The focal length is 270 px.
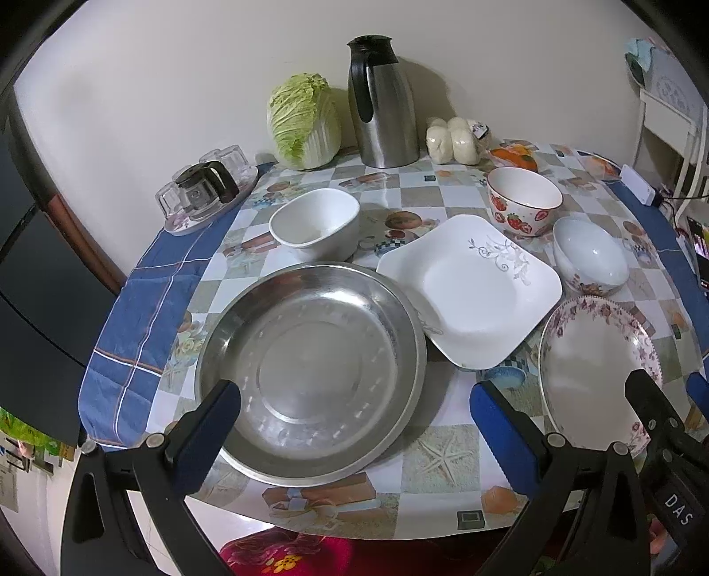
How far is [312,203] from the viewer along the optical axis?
0.360 meters

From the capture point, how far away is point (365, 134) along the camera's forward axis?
0.447 m

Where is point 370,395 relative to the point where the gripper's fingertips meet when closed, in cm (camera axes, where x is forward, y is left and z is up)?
(10.9, -1.6, -4.8)

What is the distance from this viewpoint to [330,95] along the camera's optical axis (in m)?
0.414

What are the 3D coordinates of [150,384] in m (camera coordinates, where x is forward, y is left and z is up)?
(0.289, 0.281, -0.112)

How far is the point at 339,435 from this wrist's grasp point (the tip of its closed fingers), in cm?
12.3

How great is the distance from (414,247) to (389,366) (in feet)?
0.462

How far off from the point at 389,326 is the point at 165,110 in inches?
32.19

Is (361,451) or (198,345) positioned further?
(198,345)

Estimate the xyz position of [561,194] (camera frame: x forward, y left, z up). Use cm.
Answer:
(26.8, -28.3, 15.0)

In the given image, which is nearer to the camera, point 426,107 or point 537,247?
point 537,247

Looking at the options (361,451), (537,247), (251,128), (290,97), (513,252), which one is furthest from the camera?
(251,128)

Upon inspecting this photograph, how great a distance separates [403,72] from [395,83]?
1.42 inches

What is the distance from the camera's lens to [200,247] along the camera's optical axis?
17.62 inches

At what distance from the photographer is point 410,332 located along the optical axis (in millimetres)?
240

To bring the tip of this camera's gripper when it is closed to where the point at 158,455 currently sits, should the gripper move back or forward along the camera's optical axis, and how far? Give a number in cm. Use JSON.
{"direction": "back", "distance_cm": 7.6}

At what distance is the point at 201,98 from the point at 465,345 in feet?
2.572

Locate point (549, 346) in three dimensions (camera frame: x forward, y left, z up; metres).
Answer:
(0.212, -0.191, -0.041)

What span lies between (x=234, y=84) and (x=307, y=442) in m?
0.735

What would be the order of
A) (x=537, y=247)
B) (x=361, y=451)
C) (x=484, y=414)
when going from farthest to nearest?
(x=537, y=247) → (x=361, y=451) → (x=484, y=414)

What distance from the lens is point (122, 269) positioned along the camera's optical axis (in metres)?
1.044

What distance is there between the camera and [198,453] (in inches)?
2.65

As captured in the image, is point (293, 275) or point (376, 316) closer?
point (376, 316)

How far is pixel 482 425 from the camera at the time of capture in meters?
0.093

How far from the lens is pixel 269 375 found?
0.270 m

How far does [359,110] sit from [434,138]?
0.496ft

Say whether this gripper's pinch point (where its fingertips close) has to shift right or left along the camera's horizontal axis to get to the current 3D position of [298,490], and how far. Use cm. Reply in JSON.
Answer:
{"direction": "left", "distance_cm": 4.6}
